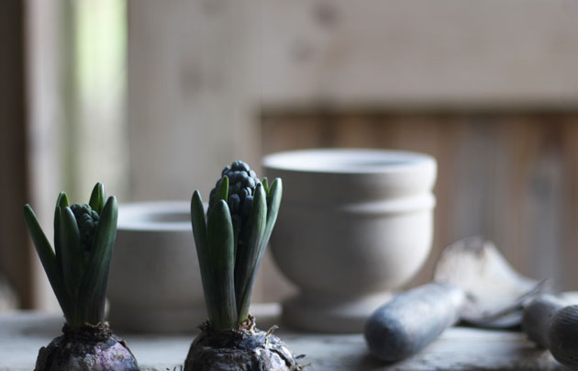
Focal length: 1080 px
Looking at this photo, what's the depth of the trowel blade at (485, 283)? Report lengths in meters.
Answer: about 0.960 m
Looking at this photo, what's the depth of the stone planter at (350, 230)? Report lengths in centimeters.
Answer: about 85.7 cm
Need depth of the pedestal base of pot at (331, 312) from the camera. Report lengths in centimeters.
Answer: about 88.6 cm
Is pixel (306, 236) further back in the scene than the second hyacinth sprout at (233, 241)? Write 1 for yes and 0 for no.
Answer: 1
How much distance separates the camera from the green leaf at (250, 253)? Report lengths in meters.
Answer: about 0.723 m
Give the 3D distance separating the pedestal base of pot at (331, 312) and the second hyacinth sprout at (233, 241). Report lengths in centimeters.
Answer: about 20.1 cm
